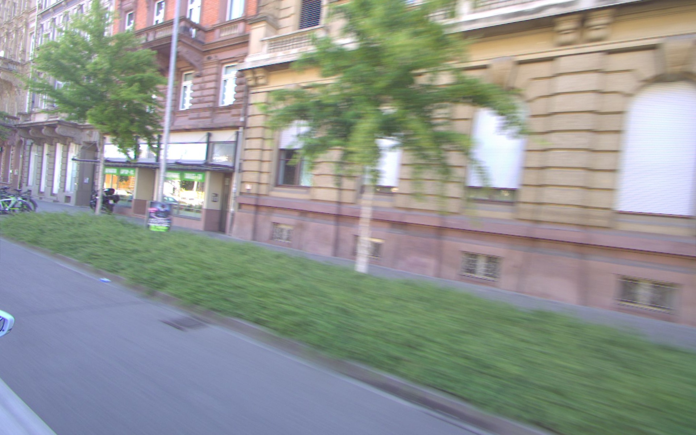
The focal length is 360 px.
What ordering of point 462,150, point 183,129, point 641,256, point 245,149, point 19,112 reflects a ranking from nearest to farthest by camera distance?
point 462,150
point 641,256
point 245,149
point 183,129
point 19,112

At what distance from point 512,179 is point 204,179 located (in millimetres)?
12277

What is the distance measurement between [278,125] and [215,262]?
8.02ft

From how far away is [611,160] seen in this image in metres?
7.92

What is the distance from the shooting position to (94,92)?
1123cm

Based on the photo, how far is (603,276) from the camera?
785 centimetres

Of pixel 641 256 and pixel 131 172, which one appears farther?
pixel 131 172

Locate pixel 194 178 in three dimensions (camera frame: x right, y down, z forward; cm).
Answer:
(-692, -211, 1591)

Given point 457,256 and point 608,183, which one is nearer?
point 608,183

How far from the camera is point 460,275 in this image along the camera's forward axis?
9.46 meters

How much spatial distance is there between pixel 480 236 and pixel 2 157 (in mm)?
38303

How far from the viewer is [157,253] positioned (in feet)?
21.0

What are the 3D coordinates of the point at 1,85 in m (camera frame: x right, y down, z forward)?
(-28.16, -11.03, 28.96)

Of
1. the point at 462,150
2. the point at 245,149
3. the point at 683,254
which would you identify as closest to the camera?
the point at 462,150

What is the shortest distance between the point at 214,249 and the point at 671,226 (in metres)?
9.43

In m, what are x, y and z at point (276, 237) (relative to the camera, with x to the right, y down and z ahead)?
(-2.72, 0.38, 13.25)

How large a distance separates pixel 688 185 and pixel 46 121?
3004 centimetres

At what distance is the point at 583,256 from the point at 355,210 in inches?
241

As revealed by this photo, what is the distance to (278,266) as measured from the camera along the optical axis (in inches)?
227

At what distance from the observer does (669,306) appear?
734 centimetres

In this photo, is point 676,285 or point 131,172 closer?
point 676,285

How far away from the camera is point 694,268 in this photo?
7.17 metres

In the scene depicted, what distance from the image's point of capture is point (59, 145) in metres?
24.3
